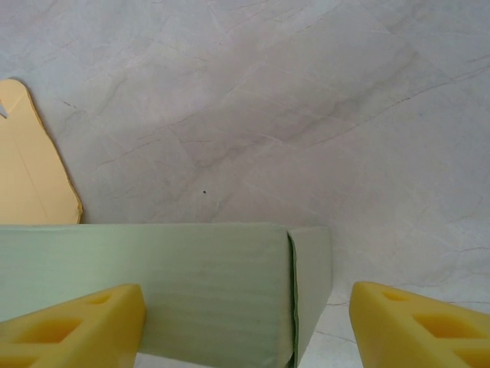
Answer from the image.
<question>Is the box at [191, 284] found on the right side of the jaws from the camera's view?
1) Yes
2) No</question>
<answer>2</answer>
